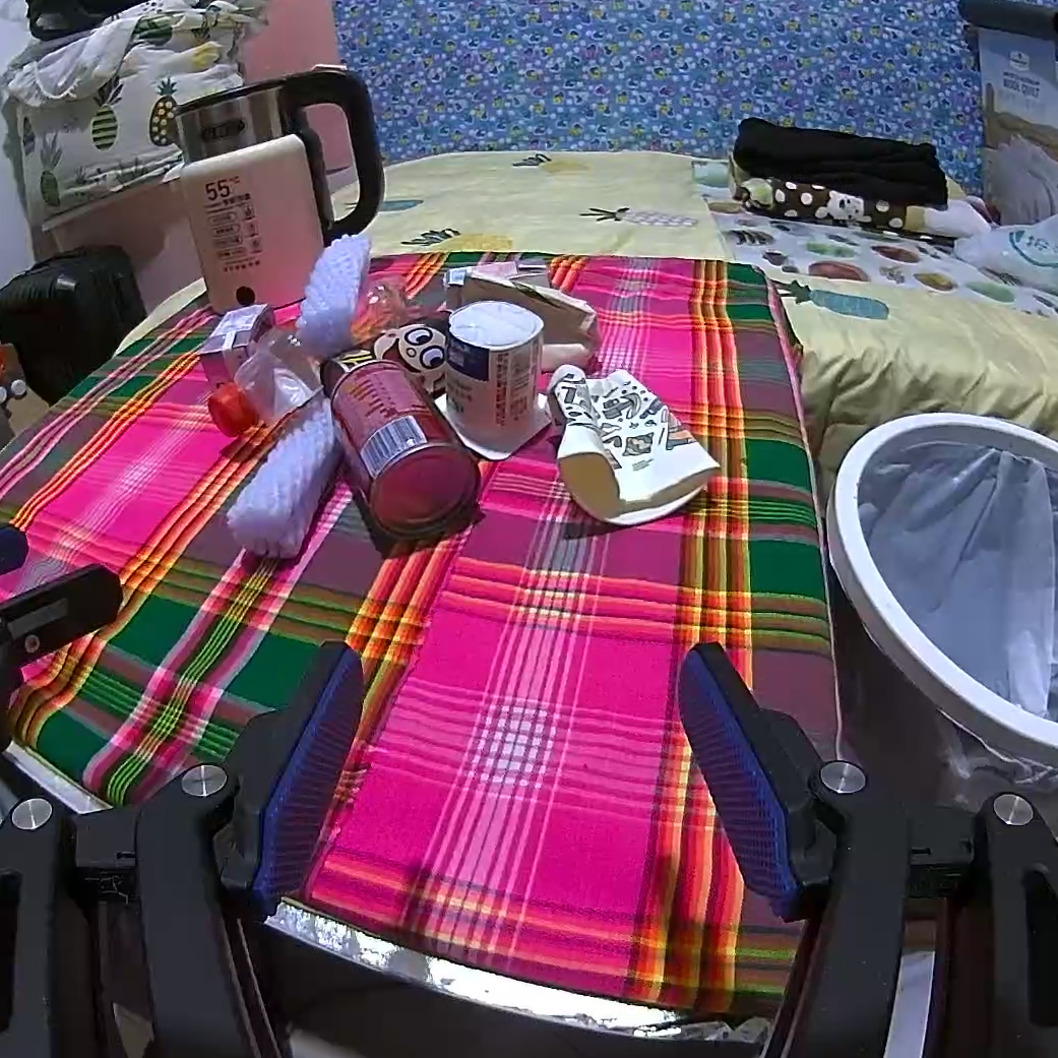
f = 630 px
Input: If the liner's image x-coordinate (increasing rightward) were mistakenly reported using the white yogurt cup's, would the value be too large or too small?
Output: Too small.
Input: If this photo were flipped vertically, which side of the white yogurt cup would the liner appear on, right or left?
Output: Right.
